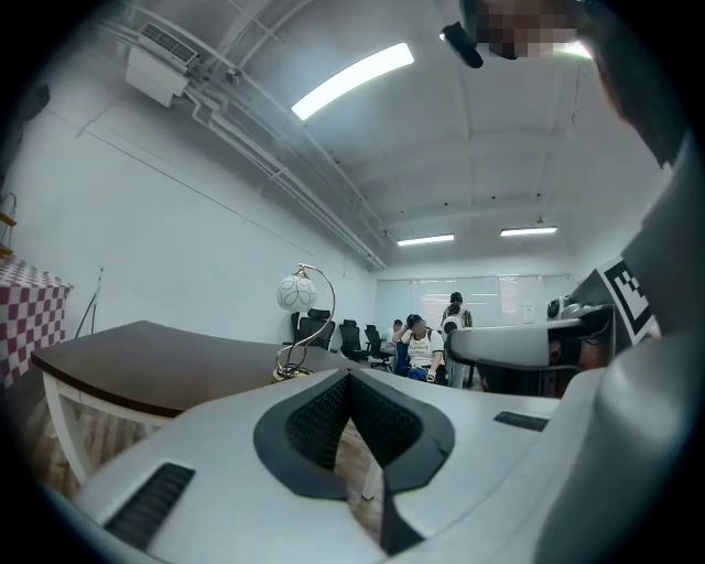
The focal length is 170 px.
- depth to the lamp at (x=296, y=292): 0.46 m
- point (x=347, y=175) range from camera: 2.79 m
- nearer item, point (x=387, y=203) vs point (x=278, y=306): point (x=278, y=306)
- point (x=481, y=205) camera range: 2.68 m
